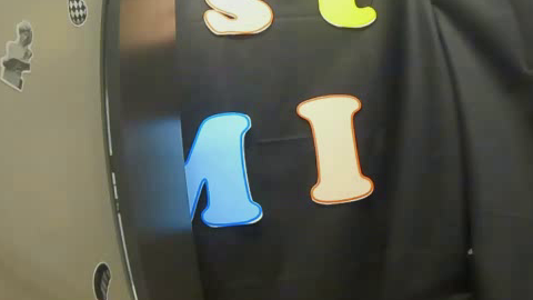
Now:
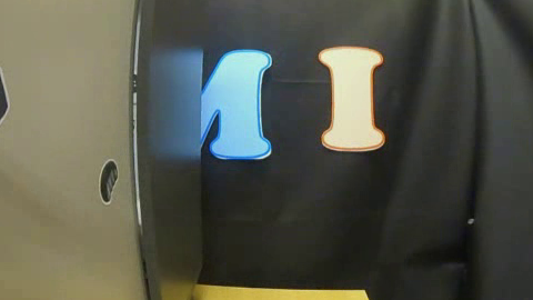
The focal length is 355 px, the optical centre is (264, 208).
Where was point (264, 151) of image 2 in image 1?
[256, 215]
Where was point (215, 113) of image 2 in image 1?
[202, 183]
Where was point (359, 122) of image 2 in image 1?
[345, 173]
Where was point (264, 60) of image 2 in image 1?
[243, 122]
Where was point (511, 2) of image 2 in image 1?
[478, 24]
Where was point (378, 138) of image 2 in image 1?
[366, 186]
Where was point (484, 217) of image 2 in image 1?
[482, 245]
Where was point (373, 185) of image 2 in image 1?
[368, 230]
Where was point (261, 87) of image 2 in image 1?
[244, 150]
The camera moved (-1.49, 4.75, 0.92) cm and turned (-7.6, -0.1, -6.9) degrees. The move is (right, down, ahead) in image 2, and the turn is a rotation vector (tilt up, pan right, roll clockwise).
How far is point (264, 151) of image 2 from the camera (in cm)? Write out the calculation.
Match in image 1: (256, 215)
Lens distortion: too large to triangulate
Depth ≈ 83.9 cm
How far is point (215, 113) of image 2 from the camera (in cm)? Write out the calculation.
Match in image 1: (202, 183)
Lens distortion: too large to triangulate
Depth ≈ 80.2 cm
